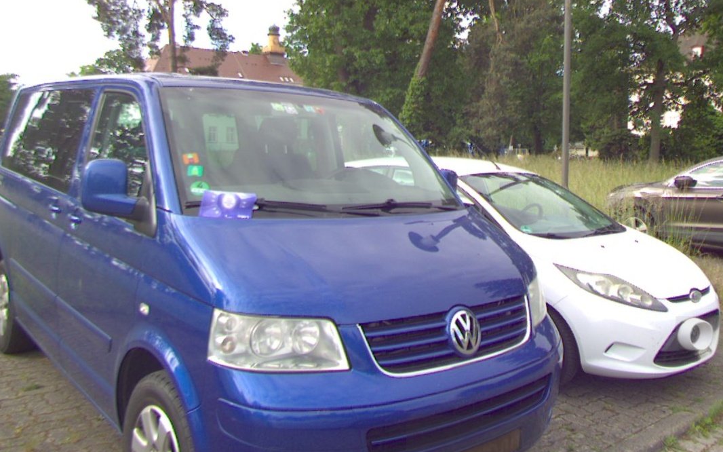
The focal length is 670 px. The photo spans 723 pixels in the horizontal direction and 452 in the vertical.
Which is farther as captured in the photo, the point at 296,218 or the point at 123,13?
the point at 123,13

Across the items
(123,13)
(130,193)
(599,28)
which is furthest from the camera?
(123,13)

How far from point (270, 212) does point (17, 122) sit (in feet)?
11.0

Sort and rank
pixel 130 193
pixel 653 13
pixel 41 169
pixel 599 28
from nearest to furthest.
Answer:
1. pixel 130 193
2. pixel 41 169
3. pixel 653 13
4. pixel 599 28

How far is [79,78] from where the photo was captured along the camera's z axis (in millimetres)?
4118

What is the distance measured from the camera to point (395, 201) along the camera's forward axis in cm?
319

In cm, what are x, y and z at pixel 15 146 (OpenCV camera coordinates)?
(-254, -57, 510)

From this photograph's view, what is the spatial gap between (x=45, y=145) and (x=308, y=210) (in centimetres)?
230

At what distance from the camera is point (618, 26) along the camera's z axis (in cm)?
3665

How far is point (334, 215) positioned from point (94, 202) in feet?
3.25

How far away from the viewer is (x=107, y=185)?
2.89 meters

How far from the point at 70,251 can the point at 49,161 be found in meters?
0.90

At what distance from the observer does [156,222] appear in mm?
2867

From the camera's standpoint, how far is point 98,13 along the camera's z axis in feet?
147

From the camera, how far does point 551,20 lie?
30.8m

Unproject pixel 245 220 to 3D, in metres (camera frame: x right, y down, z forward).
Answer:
(-0.46, -0.02, 2.72)

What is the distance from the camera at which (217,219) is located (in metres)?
2.70

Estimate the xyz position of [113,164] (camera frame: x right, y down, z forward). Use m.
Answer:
(-1.04, -0.25, 2.90)

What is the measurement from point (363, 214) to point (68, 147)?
6.54ft

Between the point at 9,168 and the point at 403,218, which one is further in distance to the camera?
the point at 9,168

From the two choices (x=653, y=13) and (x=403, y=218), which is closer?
(x=403, y=218)

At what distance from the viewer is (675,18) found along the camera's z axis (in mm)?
41561

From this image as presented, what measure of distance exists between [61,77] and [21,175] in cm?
74
